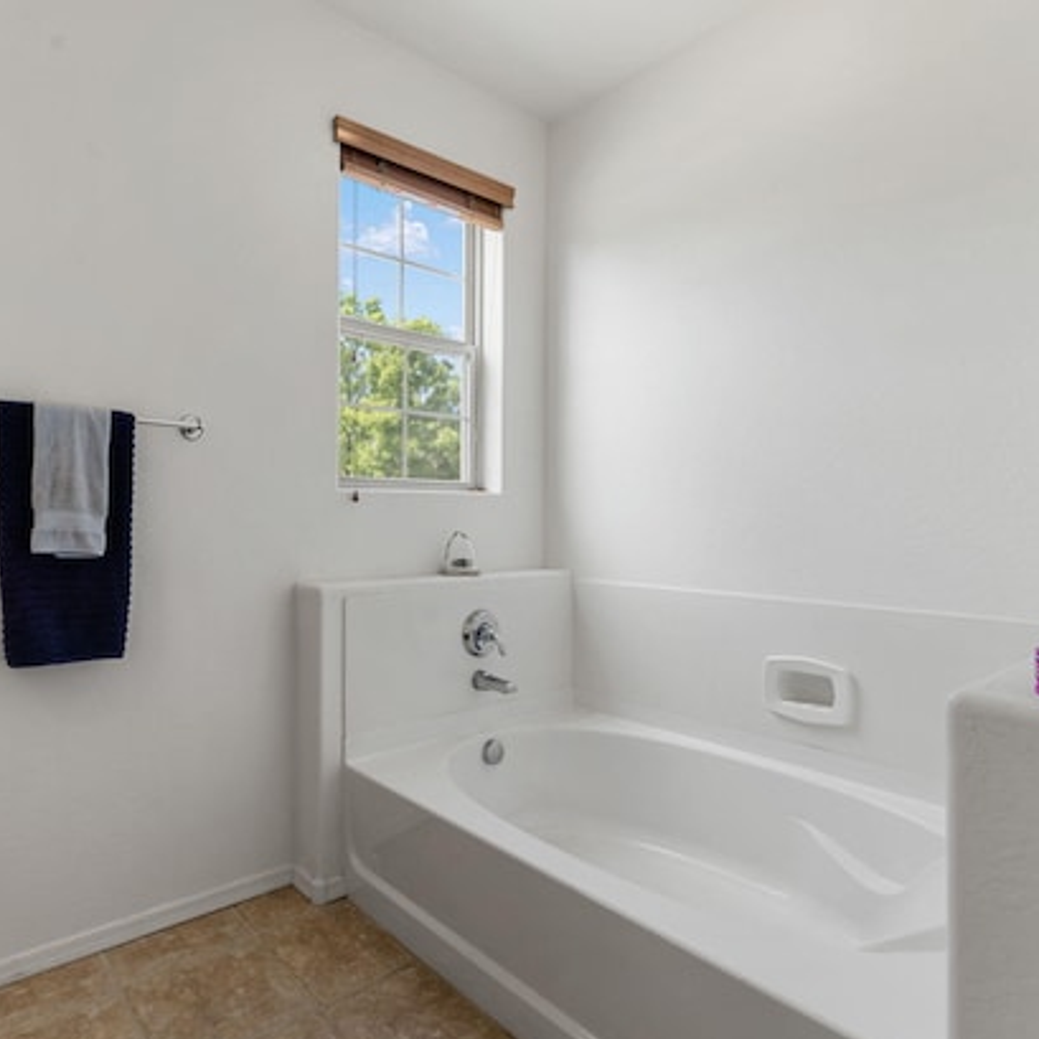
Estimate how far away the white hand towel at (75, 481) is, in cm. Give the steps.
Opposite edges: (71, 405), (69, 558)
Physical size ≈ 35.4 cm
Apparent size = √((71 - 69)² + (558 - 405)²) = 153 px
Focal length ≈ 710 px
Distance = focal length · physical size / apparent size = 710 · 35.4 / 153 = 164.3 cm
